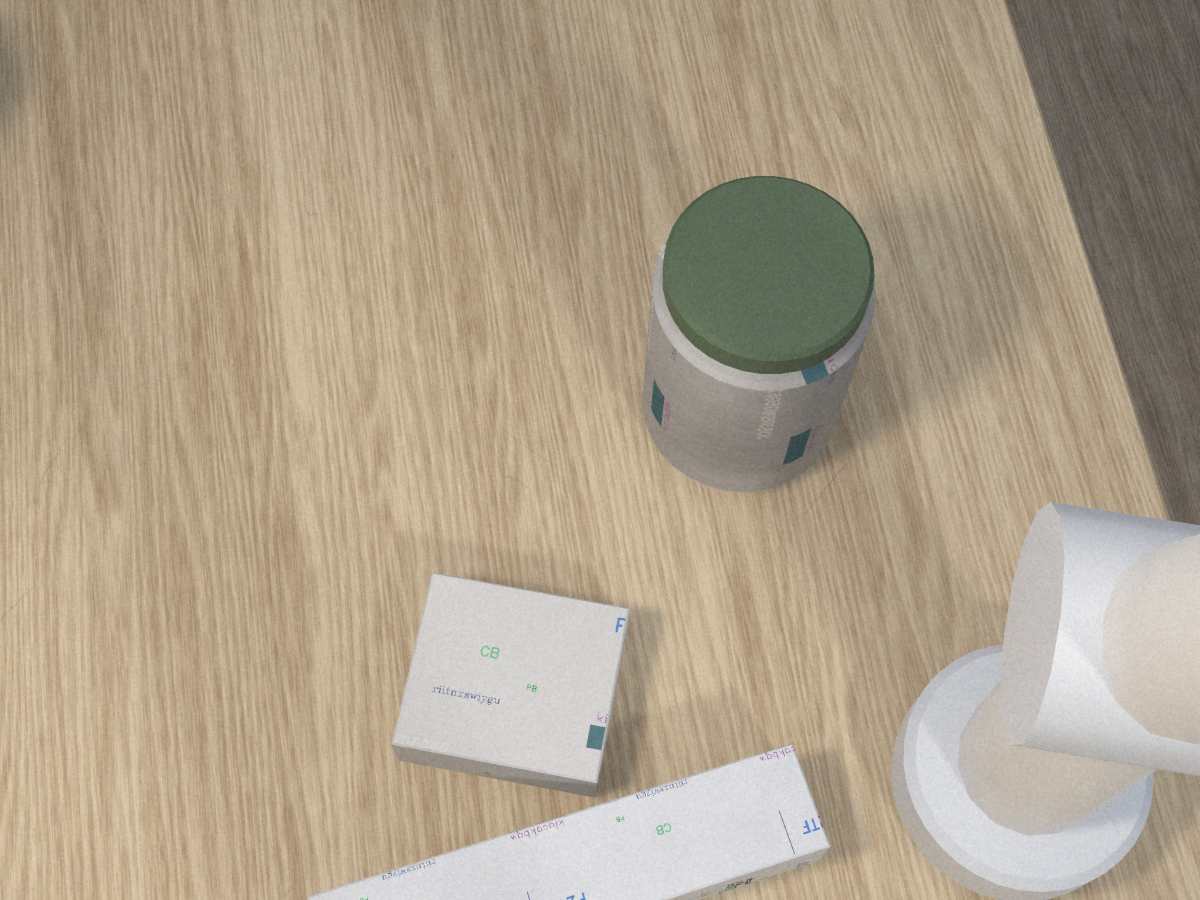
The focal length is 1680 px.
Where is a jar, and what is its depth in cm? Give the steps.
Location: (755, 331)
Edges: (651, 299), (855, 367)
Size in pixels = √((855 - 651)² + (367 - 299)²) = 215 px
Actual size ≈ 8.2 cm
Depth = focal length × actual size / size in pixels = 1680 × 8.2 / 215 = 64.1 cm
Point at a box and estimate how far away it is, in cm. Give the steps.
Location: (512, 684)
Edges: (410, 664), (613, 703)
Size in pixels = √((613 - 410)² + (703 - 664)²) = 207 px
Actual size ≈ 8.2 cm
Depth = focal length × actual size / size in pixels = 1680 × 8.2 / 207 = 66.6 cm
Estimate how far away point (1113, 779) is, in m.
0.545
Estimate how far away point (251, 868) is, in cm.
66.4
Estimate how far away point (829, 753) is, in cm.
68.5
